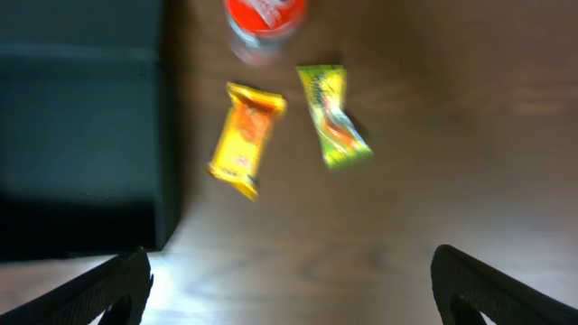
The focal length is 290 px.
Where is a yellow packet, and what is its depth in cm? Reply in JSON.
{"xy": [257, 108], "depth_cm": 33.2}
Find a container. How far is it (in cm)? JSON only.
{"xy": [265, 21], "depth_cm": 25.2}
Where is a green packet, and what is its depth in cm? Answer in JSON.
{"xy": [344, 145], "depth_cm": 34.5}
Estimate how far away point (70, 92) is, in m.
0.317
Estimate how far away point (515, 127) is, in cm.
41.9
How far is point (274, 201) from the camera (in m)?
0.365
